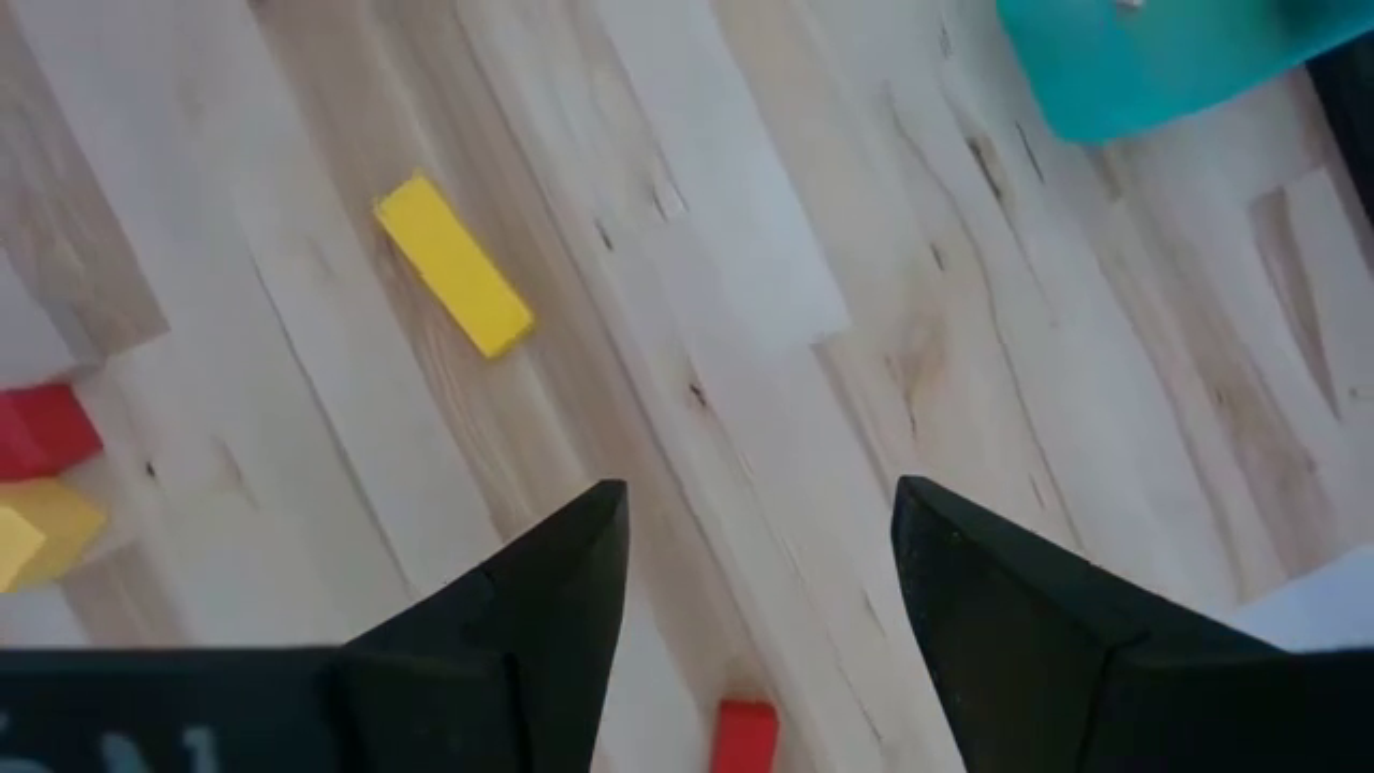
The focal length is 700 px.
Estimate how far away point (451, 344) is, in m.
0.291
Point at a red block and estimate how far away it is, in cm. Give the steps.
Location: (50, 441)
Endpoints: (40, 388), (53, 475)
Apparent span = √((53 - 40)² + (475 - 388)²) = 88 px
True span ≈ 3.5 cm
Distance = focal length × true span / apparent span = 700 × 3.5 / 88 = 27.8 cm
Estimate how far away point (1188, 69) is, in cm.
25.7
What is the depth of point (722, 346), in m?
0.295
